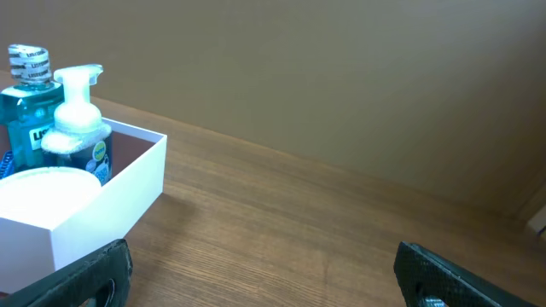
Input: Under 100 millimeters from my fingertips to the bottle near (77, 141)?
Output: no
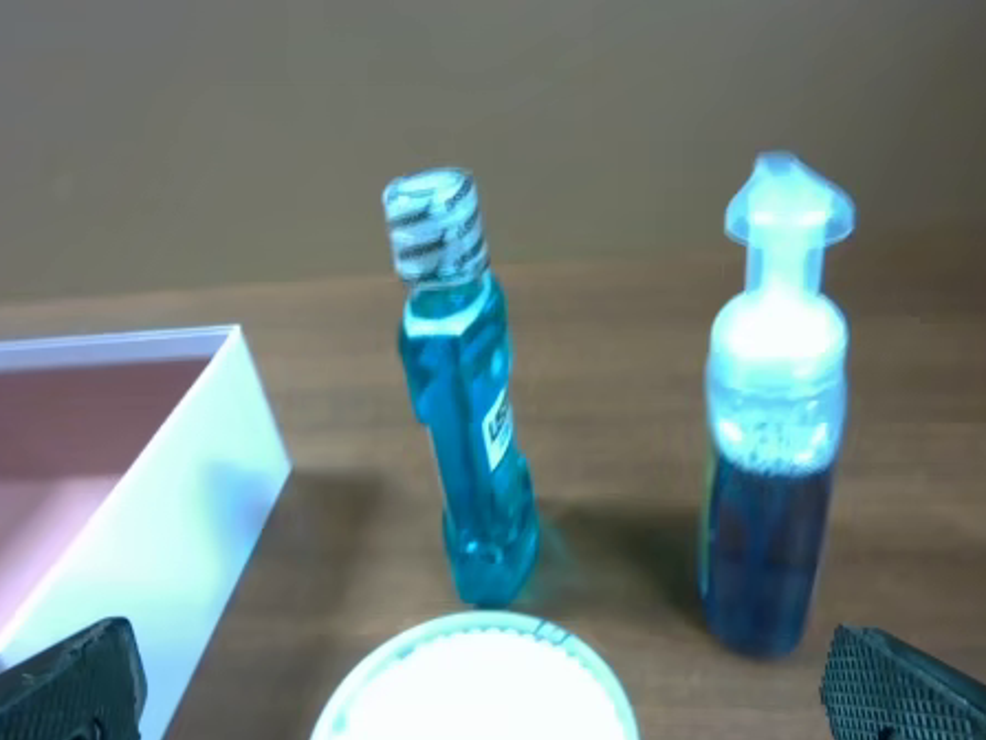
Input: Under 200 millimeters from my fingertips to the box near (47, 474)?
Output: no
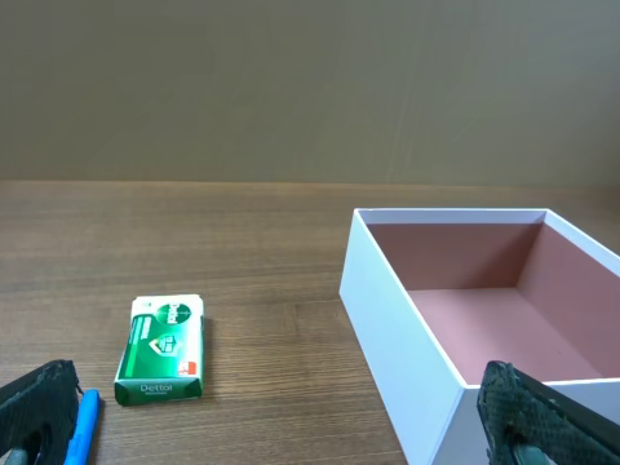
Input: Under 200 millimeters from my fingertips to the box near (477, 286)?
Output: no
